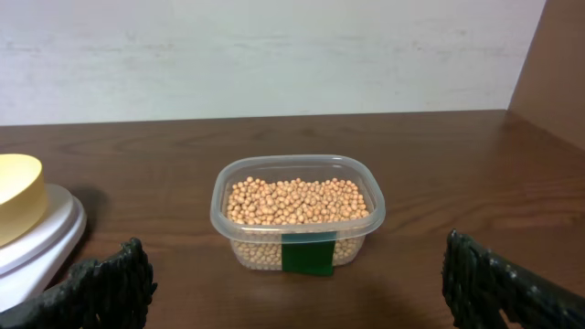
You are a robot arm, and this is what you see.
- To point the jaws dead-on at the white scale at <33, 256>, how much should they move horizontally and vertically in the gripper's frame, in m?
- The sideways and vertical offset from the gripper's axis to the white scale at <33, 256> is 0.235 meters to the left and 0.118 meters down.
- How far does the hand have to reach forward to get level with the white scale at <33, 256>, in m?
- The white scale at <33, 256>: 0.135 meters.
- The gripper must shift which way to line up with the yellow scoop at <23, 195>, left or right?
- The yellow scoop at <23, 195>? left.
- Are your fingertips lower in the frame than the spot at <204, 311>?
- No.
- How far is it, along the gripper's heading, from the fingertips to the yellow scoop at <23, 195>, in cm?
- 15.4 centimeters or so.
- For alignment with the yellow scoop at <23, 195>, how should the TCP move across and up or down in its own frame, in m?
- Move the gripper 0.240 meters to the left and 0.064 meters down.
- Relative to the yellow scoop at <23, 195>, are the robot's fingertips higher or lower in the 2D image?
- The robot's fingertips are lower in the 2D image.
